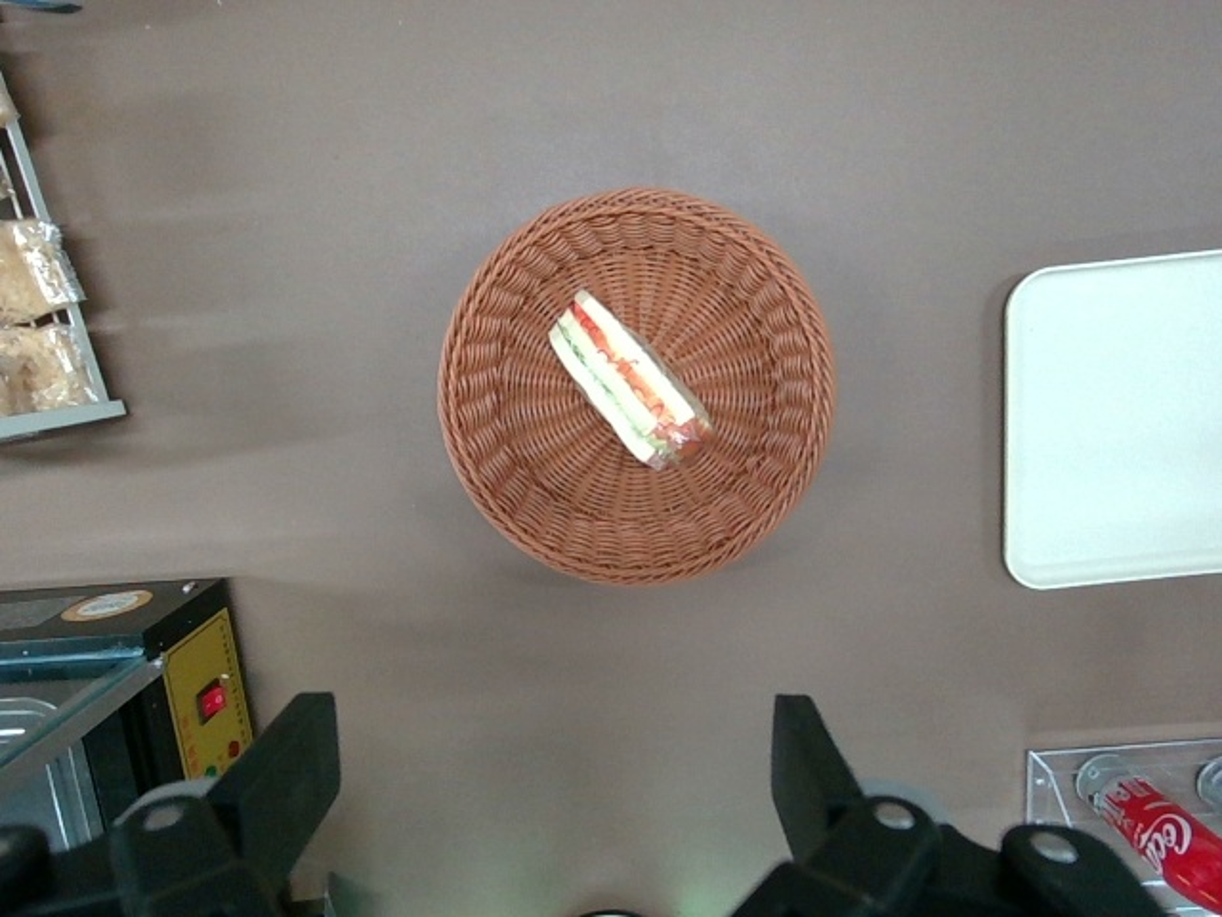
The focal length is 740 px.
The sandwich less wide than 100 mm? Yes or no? yes
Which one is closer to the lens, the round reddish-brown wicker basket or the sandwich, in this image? the sandwich
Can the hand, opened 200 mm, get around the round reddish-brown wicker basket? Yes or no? no
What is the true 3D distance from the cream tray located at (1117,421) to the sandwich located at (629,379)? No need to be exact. 413 mm
